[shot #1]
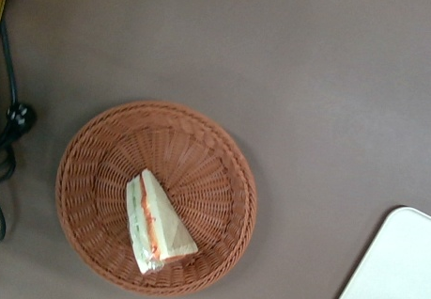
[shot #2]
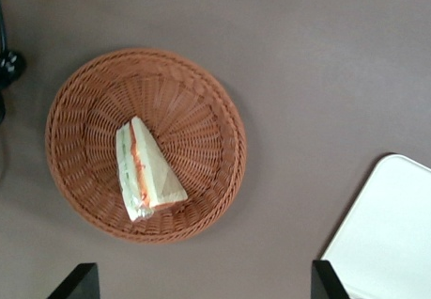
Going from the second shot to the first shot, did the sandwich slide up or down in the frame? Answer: down
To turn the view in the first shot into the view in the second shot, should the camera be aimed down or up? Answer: down
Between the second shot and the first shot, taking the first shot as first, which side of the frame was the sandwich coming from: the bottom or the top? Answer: the bottom
